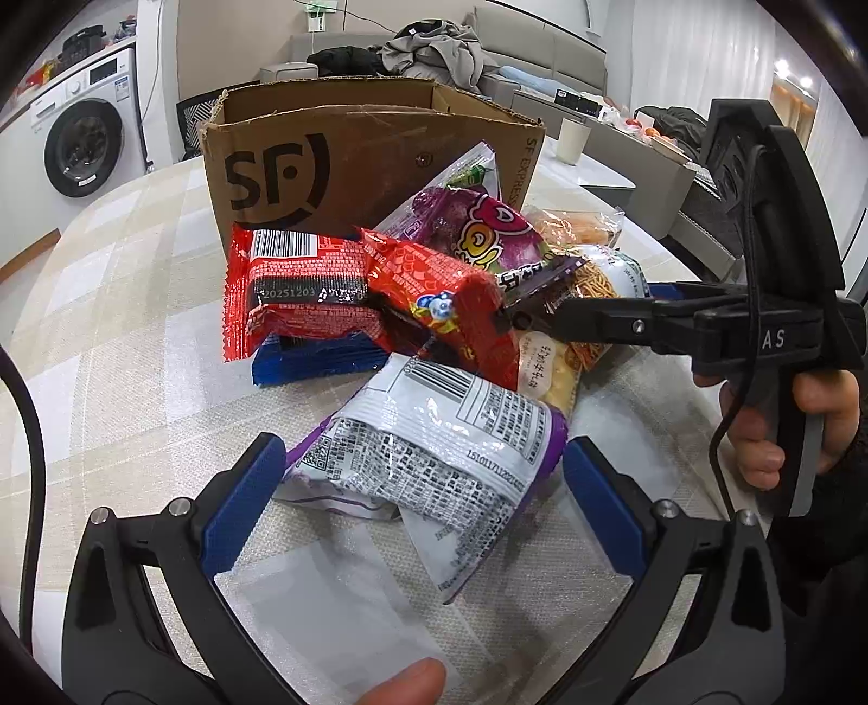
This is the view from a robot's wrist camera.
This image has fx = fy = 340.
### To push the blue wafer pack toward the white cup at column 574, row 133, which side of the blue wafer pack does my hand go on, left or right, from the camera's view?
left

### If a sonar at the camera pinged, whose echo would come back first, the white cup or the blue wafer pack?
the blue wafer pack

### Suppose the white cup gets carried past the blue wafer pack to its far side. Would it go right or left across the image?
left

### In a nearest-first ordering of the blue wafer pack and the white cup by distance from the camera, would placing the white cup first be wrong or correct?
wrong

